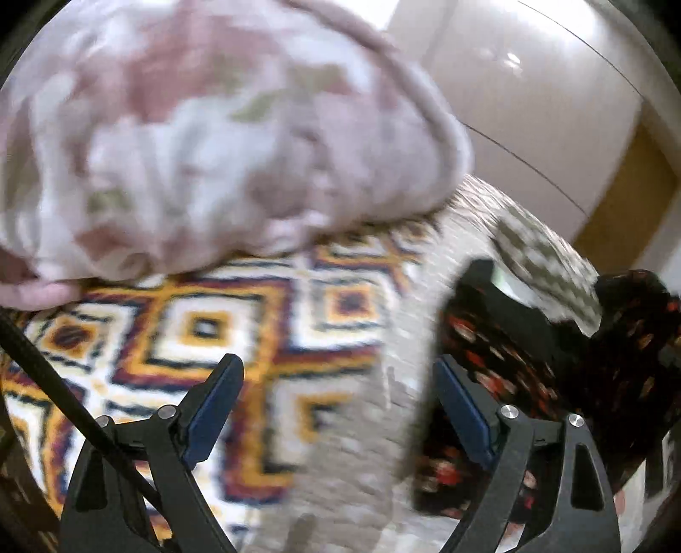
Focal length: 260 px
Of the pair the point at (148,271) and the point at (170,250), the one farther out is the point at (148,271).
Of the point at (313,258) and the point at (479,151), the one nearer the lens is the point at (313,258).
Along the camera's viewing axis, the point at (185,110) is thirteen centimetres out.
